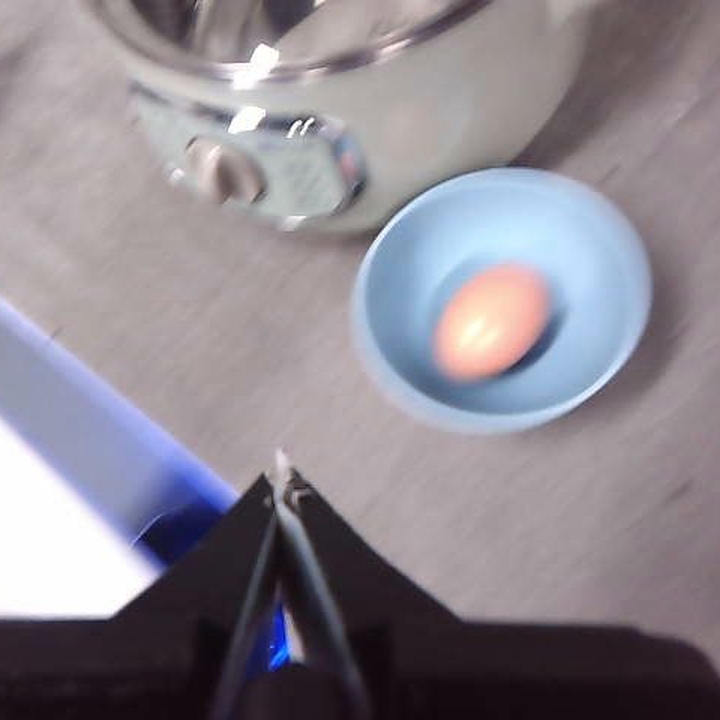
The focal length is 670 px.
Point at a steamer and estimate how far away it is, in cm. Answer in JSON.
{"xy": [390, 107], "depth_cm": 27.8}
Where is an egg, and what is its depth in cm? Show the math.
Location: (492, 320)
Opposite edges: (446, 373), (536, 272)
Apparent size = sqrt((536 - 446)**2 + (373 - 272)**2) = 135 px
True size ~ 6.3 cm
Depth = focal length * true size / apparent size = 670 * 6.3 / 135 = 31.3 cm
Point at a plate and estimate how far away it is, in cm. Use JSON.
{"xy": [600, 246], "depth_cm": 30.5}
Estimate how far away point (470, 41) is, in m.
0.26
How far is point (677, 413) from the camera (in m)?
0.32
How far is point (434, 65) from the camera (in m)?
0.27
